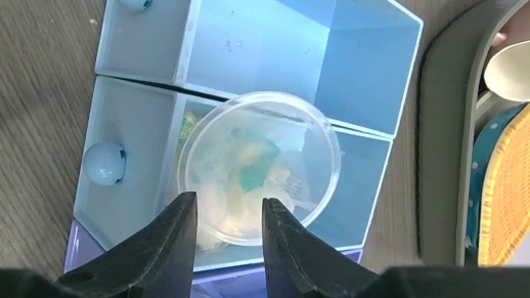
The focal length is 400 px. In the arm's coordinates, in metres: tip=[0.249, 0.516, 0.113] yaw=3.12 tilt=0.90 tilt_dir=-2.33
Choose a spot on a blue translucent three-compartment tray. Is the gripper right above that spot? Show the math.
Blue translucent three-compartment tray: pixel (356, 44)
Spot straight below the gripper: (202, 193)
Gap right in the picture ≈ 0.158 m
Gap up in the picture ≈ 0.060 m
Picture right, in the arm's axes = (cos(yaw), sin(yaw)) = (cos(3.12), sin(3.12)) = (-1.000, 0.022)
Picture up, in the arm's axes = (-sin(yaw), cos(yaw)) = (-0.022, -1.000)
Move = gap right × picture right + gap up × picture up = 0.158 × (-1.000, 0.022) + 0.060 × (-0.022, -1.000) = (-0.159, -0.057) m
Goal = tip + move = (0.249, 0.516) + (-0.159, -0.057) = (0.090, 0.459) m
Distance to move = √((-0.159)² + (-0.057)²) = 0.169 m
Lined up (within 0.02 m)? 0.169 ≥ 0.02, so no
